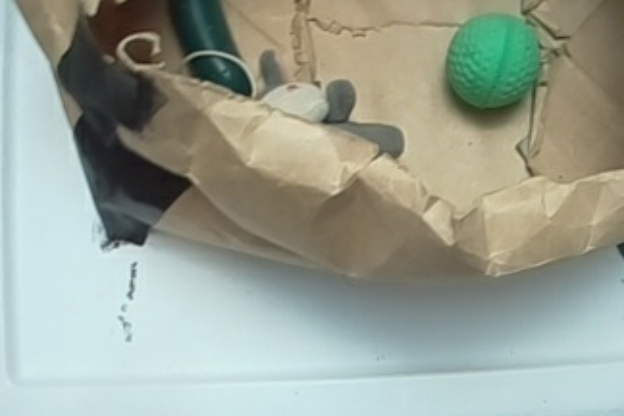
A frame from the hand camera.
How wide does the hand have to open to take the green ball near (495, 58) in mm? Roughly is fine. Don't use digits.
Forty millimetres.
Okay, the paper-lined basin near (326, 208) versus the white lid near (382, 345): which one's closer to the camera?
The paper-lined basin.
What distance separates the dark green cucumber-shaped toy near (205, 16) from the camera in mm? Roughly is fine. Don't use digits.
Two hundred ninety-four millimetres.
